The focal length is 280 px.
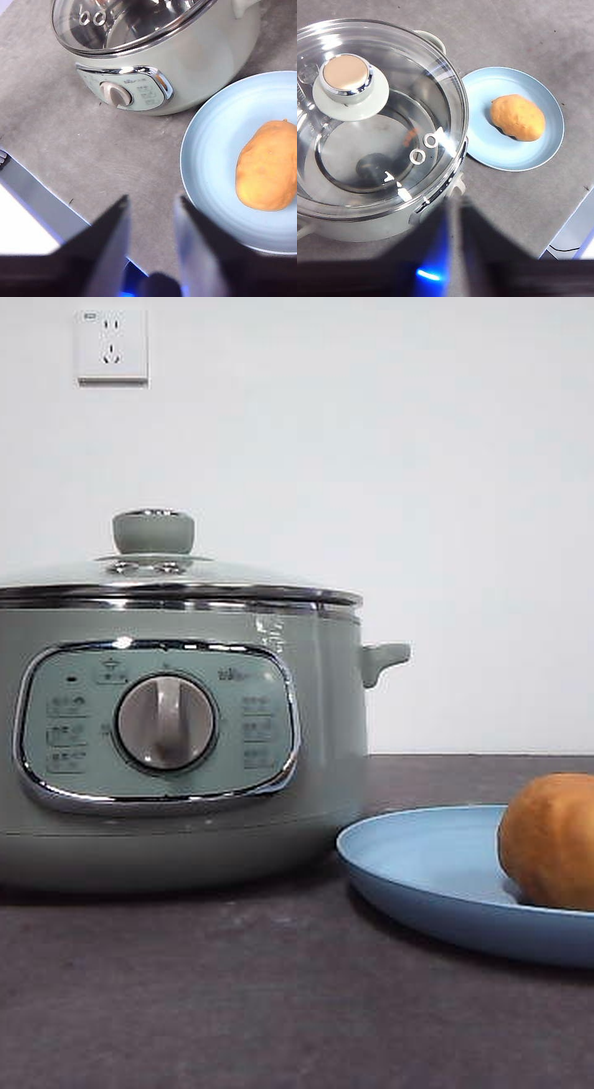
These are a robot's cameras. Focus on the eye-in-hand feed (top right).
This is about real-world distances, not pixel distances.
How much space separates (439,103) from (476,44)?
25.2 cm

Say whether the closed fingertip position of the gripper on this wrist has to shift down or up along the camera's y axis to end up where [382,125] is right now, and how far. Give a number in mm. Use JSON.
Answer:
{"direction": "up", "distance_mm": 57}

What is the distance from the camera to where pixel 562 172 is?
0.459 meters

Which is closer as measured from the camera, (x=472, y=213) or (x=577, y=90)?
(x=472, y=213)

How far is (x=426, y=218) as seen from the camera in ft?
0.347

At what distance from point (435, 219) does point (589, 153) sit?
1.487 ft

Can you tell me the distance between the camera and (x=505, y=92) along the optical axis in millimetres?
508

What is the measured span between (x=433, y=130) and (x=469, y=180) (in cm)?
10.5

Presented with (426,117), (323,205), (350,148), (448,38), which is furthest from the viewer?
(448,38)

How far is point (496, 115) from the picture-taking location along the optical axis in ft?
1.495

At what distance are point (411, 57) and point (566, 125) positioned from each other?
303 mm

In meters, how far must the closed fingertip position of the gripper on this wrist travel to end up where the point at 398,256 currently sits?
0.056

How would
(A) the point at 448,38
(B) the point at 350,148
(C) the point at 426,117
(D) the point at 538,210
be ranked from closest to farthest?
1. (B) the point at 350,148
2. (C) the point at 426,117
3. (D) the point at 538,210
4. (A) the point at 448,38

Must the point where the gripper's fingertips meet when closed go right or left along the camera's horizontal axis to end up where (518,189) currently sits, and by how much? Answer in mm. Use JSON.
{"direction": "right", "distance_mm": 111}

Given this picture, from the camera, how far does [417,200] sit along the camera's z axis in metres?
0.284

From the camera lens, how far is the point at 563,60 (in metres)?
0.565

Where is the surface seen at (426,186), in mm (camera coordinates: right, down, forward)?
(-19, 39, 289)

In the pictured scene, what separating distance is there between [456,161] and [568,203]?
0.235 metres

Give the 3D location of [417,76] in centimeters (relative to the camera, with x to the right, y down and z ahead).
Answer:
(-3.7, -9.5, 37.3)

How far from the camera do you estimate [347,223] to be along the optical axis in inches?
10.66

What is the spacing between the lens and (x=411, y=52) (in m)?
0.365

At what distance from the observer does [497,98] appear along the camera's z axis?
0.460 meters

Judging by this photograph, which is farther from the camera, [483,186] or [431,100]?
[483,186]

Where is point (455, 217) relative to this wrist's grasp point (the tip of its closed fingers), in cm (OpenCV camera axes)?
(0.0, 0.2, -1.5)

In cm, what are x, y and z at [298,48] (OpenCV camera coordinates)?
(-16.8, -11.5, 32.9)

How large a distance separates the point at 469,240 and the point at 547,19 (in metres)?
0.643

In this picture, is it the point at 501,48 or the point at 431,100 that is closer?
the point at 431,100
